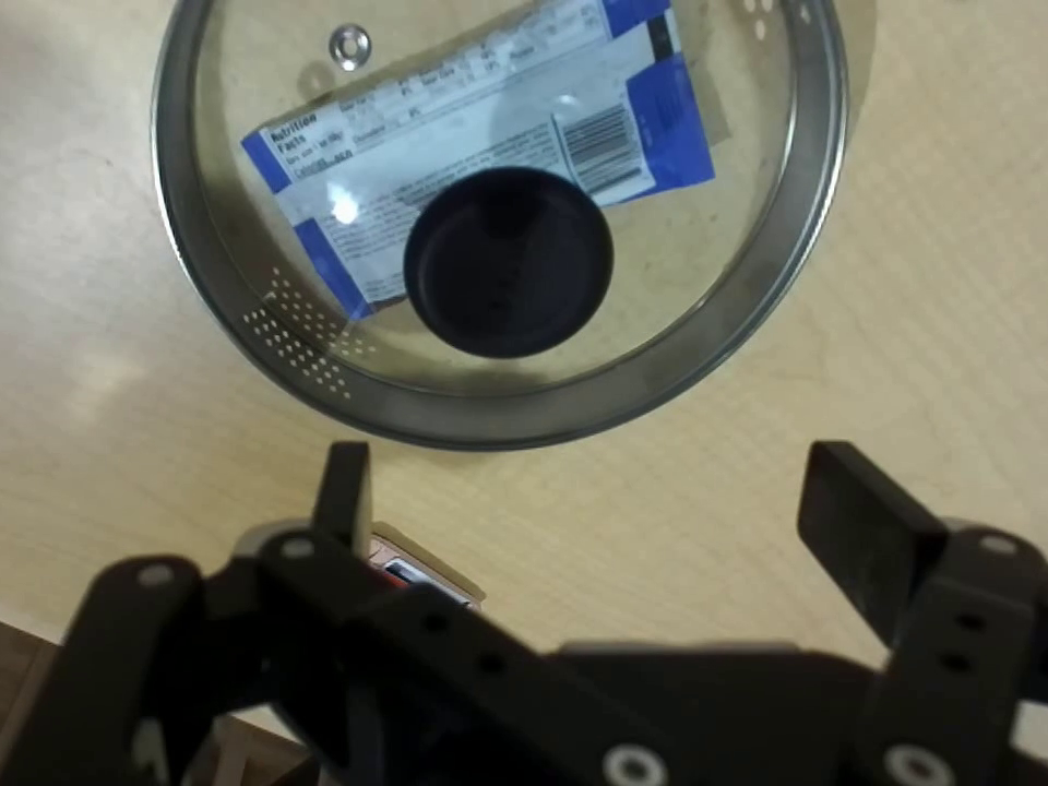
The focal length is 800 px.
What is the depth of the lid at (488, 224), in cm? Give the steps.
Physical size ≈ 21.8 cm
Endpoints: (170, 224), (820, 224)
Apparent size = 820 − 170 = 650 px
Distance from the camera = focal length × physical size / apparent size = 800 × 21.8 / 650 = 26.8 cm
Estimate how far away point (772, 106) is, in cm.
26.2
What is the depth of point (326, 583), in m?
0.106
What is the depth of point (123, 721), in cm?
8.2
